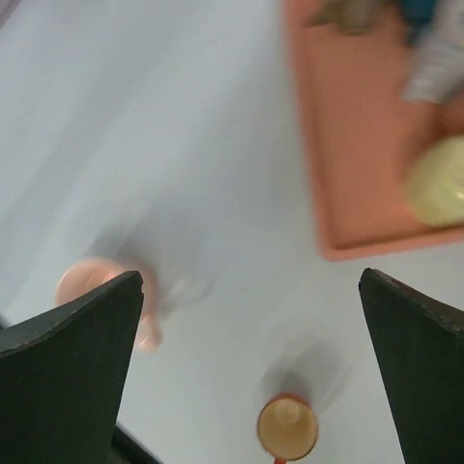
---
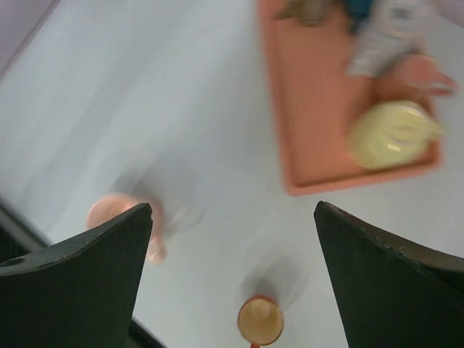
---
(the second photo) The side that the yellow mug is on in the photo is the right.
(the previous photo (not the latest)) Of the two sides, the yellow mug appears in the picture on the right.
